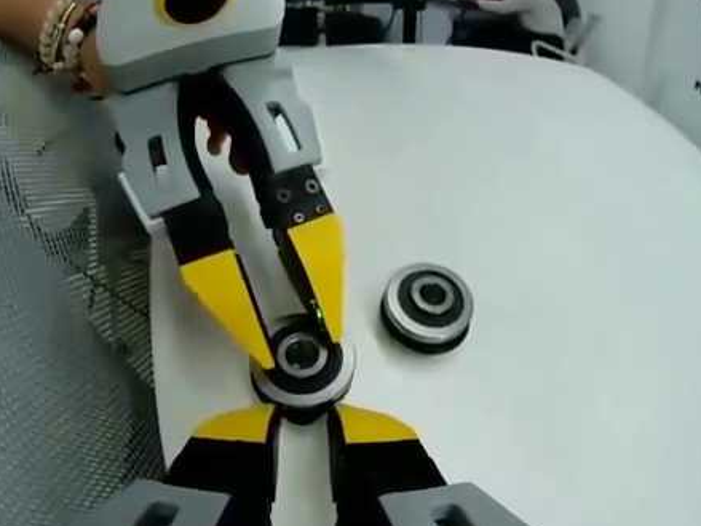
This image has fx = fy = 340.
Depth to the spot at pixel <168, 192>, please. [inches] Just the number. 4.3
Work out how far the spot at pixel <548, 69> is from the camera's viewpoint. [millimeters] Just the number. 586
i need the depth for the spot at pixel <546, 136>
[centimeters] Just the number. 31.9
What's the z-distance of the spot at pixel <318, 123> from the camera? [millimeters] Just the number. 290
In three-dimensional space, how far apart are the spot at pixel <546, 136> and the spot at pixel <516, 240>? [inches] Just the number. 8.1
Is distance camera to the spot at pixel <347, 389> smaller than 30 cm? Yes
